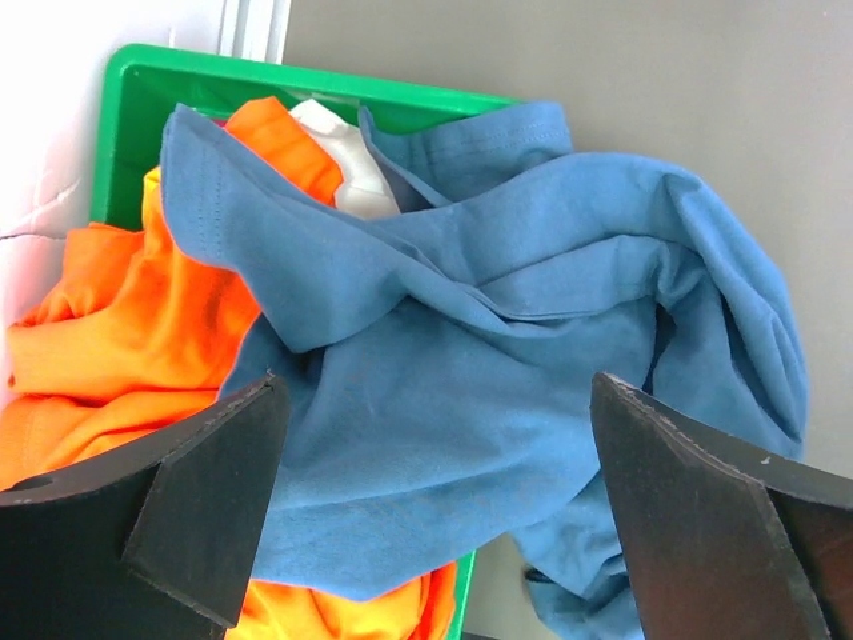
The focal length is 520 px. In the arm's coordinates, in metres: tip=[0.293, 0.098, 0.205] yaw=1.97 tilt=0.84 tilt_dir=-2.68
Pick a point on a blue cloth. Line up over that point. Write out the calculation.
Blue cloth: pixel (436, 336)
Where the gripper would land: (453, 357)
Error right in the picture ≈ -0.008 m
Error up in the picture ≈ 0.009 m
Picture right, in the arm's axes = (cos(yaw), sin(yaw)) = (cos(1.97), sin(1.97)) = (-0.389, 0.921)
Picture up, in the arm's axes = (-sin(yaw), cos(yaw)) = (-0.921, -0.389)
Move = error right · picture right + error up · picture up = -0.008 · (-0.389, 0.921) + 0.009 · (-0.921, -0.389) = (-0.005, -0.011) m
Target = tip + move = (0.293, 0.098) + (-0.005, -0.011) = (0.288, 0.087) m
Distance to move = √((-0.005)² + (-0.011)²) = 0.012 m
Lined up already (within 0.02 m)? 0.012 < 0.02, so yes
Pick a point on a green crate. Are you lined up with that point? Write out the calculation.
Green crate: pixel (149, 79)
Where the gripper would land: (453, 357)
Error right in the picture ≈ -0.171 m
Error up in the picture ≈ 0.151 m
Picture right, in the arm's axes = (cos(yaw), sin(yaw)) = (cos(1.97), sin(1.97)) = (-0.389, 0.921)
Picture up, in the arm's axes = (-sin(yaw), cos(yaw)) = (-0.921, -0.389)
Move = error right · picture right + error up · picture up = -0.171 · (-0.389, 0.921) + 0.151 · (-0.921, -0.389) = (-0.073, -0.216) m
Target = tip + move = (0.293, 0.098) + (-0.073, -0.216) = (0.220, -0.118) m
Distance to move = √((-0.073)² + (-0.216)²) = 0.228 m
Lined up (within 0.02 m)? 0.228 ≥ 0.02, so no
